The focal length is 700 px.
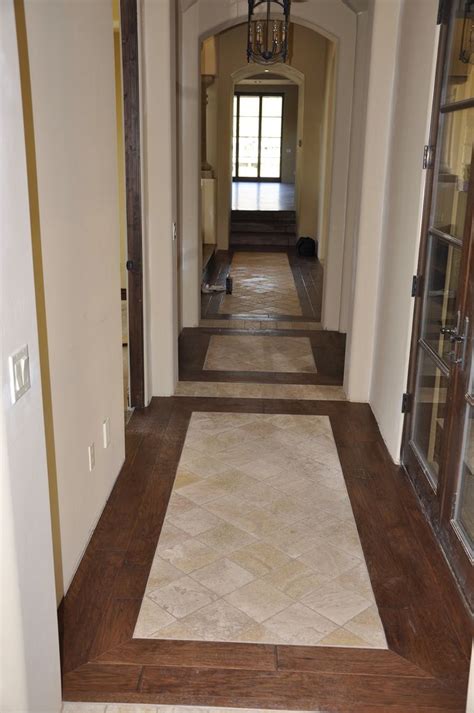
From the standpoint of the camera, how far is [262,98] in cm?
2025

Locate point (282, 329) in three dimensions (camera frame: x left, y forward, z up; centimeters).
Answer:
(-45, 695, 27)

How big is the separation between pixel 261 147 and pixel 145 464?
726 inches

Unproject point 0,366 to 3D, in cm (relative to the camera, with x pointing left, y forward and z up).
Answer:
(56, 166, -2)

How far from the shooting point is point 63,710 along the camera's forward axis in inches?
88.5

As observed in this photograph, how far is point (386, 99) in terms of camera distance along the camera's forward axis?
14.7 feet

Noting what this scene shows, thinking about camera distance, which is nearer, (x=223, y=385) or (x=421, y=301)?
(x=421, y=301)

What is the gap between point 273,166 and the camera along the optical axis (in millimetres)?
21422

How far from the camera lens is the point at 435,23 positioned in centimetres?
345

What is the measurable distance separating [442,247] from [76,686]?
8.20 feet

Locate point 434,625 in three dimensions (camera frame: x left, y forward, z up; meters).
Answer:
(-0.75, 2.66, -1.03)

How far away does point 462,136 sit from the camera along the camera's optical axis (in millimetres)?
3121

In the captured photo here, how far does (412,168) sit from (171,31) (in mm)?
1903

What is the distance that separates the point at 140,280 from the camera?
15.1 ft

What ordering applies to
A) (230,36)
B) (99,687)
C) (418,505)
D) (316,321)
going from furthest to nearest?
(230,36) > (316,321) > (418,505) > (99,687)

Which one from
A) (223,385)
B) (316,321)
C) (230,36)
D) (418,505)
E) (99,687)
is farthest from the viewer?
(230,36)

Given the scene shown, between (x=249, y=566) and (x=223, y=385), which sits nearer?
(x=249, y=566)

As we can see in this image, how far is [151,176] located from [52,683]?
342cm

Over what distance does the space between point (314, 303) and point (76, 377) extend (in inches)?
215

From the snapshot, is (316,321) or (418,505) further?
(316,321)

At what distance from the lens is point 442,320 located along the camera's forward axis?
133 inches

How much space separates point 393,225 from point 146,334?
179 centimetres

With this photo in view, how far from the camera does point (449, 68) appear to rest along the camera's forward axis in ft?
11.0
